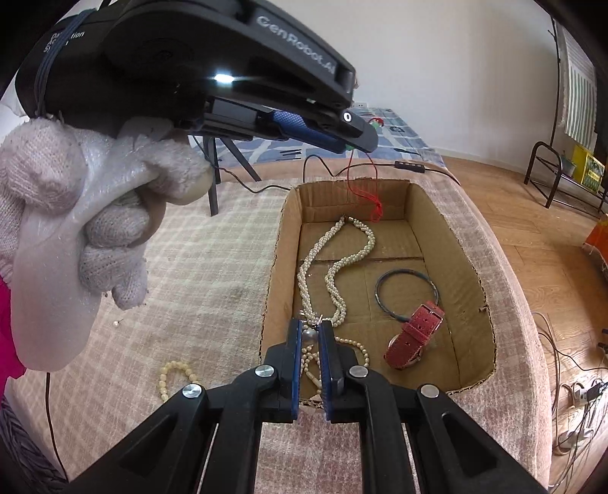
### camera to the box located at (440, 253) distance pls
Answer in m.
About 0.222 m.

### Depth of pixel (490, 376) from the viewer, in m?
About 0.103 m.

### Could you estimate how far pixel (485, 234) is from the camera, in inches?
About 10.4 in.

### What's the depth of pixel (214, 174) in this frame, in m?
About 0.478 m.

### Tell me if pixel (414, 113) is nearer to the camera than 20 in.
No.

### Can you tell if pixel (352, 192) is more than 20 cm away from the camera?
Yes.

